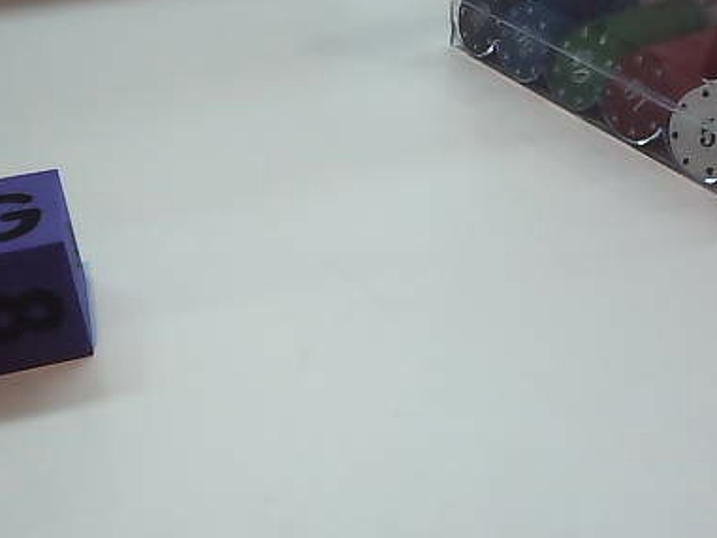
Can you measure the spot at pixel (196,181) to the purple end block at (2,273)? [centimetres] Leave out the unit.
14.2

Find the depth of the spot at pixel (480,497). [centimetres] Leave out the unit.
25.3

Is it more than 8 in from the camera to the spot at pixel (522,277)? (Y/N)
Y

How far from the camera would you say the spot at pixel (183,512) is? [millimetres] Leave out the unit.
248

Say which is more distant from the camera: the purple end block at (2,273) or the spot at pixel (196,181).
spot at pixel (196,181)

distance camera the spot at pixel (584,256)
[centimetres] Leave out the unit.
35.0

